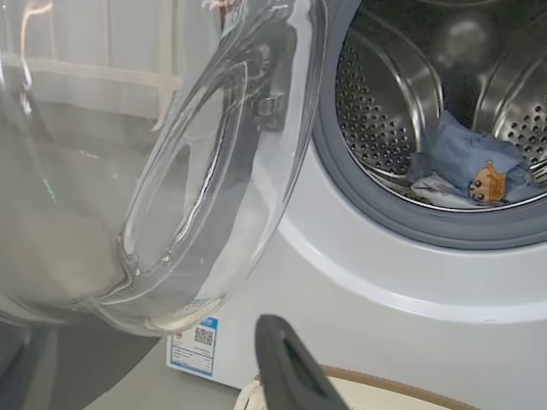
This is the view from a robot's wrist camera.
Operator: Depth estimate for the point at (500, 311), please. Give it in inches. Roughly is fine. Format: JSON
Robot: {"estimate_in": 22}
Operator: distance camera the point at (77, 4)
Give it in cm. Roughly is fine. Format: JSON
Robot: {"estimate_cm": 22}
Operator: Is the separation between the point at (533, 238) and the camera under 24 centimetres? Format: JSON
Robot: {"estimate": false}
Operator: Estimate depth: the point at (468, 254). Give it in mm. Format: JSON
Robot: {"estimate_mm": 546}
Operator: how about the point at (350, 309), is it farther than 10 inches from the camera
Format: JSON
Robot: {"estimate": true}
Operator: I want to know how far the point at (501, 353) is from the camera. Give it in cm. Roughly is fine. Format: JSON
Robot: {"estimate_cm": 56}
